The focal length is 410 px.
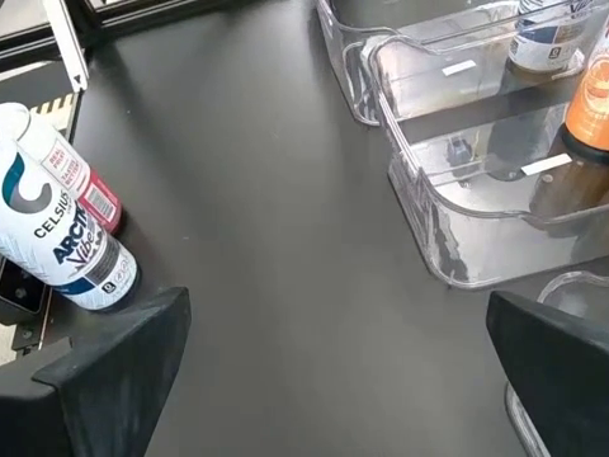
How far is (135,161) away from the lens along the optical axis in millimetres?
438

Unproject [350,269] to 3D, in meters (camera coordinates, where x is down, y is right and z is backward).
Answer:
(0.032, 0.036, -0.321)

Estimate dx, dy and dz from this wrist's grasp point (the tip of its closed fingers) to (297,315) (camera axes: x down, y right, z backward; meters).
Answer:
(0.045, -0.015, -0.199)

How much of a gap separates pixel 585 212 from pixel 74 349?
0.802 ft

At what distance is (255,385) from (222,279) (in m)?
0.090

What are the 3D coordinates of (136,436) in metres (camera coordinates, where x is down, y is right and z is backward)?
(0.041, -0.033, -0.081)

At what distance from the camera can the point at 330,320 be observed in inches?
11.87

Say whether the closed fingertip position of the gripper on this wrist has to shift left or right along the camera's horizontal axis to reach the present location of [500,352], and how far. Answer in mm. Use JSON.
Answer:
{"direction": "right", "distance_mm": 39}

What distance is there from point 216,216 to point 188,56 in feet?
0.911

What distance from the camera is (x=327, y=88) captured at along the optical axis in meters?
0.451

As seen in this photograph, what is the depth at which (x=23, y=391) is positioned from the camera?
0.055m

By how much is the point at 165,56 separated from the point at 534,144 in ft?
1.494

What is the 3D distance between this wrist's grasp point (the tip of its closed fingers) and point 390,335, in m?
0.193

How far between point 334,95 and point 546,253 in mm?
268

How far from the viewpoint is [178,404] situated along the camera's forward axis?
0.944ft

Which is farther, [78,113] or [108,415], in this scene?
[78,113]

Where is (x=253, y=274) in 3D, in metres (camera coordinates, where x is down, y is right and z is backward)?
(0.038, -0.042, -0.335)

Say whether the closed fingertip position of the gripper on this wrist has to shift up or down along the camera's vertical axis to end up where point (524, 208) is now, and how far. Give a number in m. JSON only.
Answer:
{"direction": "up", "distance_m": 0.035}

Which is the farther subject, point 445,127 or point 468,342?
point 445,127

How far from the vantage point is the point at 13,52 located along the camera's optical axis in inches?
24.08

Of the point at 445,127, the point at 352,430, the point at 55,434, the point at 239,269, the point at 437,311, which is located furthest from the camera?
the point at 445,127

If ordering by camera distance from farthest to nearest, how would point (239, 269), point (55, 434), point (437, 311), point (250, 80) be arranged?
point (250, 80)
point (239, 269)
point (437, 311)
point (55, 434)

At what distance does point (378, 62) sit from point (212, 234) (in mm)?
195

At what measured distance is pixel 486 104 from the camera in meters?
0.391

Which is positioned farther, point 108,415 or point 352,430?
point 352,430

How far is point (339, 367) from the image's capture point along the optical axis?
282mm

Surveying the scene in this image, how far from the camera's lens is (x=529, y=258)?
10.38 inches
